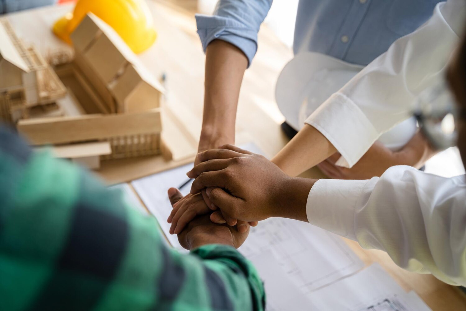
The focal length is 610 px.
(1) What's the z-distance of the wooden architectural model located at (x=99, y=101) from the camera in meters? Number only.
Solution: 1.52
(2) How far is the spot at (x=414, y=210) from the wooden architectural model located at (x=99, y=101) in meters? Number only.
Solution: 0.83
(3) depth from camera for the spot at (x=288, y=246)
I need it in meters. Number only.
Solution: 1.28
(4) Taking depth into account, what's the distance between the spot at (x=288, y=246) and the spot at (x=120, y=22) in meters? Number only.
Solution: 0.83
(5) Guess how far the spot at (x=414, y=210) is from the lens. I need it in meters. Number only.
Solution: 1.04
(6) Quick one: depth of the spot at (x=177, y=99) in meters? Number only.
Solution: 1.68
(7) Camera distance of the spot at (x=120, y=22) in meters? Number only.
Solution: 1.71
